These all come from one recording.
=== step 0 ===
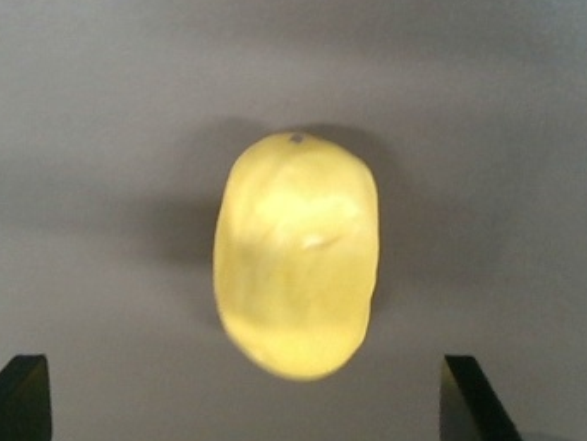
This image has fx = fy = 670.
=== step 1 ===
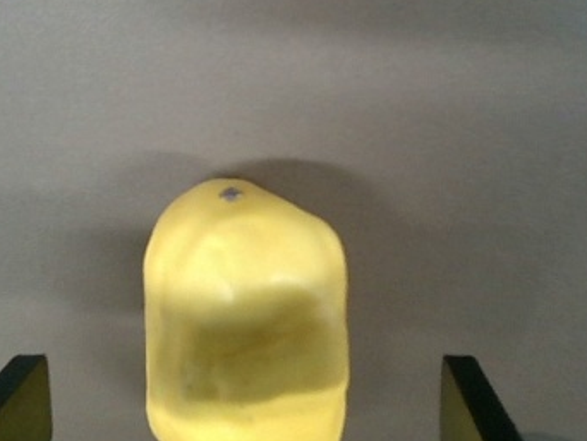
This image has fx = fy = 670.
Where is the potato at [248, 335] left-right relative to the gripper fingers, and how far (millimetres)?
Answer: right 1 mm
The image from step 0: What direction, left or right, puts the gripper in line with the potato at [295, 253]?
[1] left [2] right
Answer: [2]
